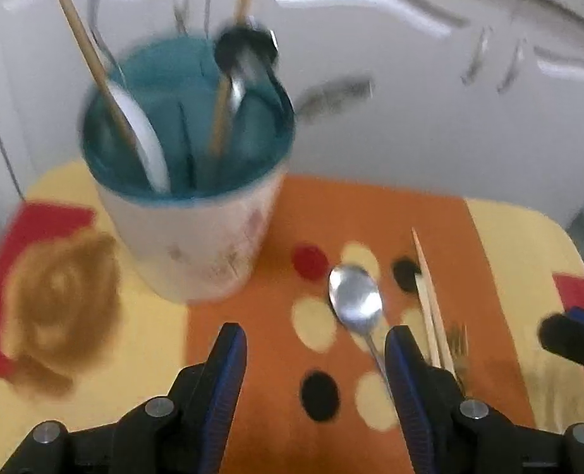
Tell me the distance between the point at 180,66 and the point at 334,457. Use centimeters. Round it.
26 centimeters
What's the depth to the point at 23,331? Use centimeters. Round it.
23 centimeters
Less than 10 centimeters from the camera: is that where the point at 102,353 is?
No
